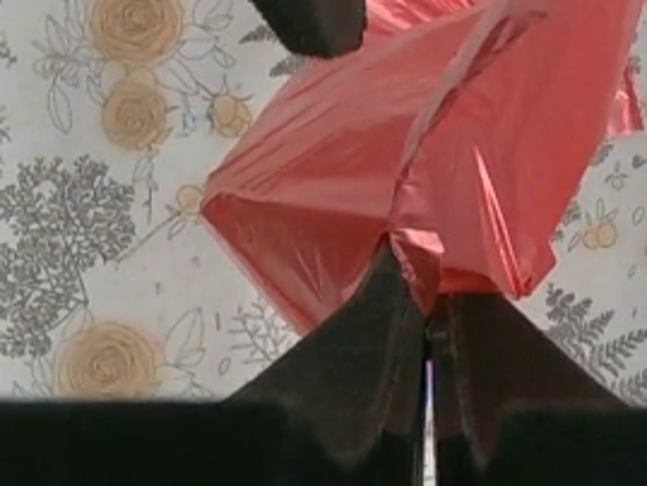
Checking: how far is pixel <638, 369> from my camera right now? 42.6 cm
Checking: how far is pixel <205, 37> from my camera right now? 41.0 cm
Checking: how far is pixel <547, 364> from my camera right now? 9.0 cm
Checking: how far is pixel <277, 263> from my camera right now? 17.3 cm
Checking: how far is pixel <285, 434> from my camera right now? 4.0 cm
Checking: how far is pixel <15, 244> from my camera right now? 40.9 cm
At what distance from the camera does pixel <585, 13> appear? 14.4 cm
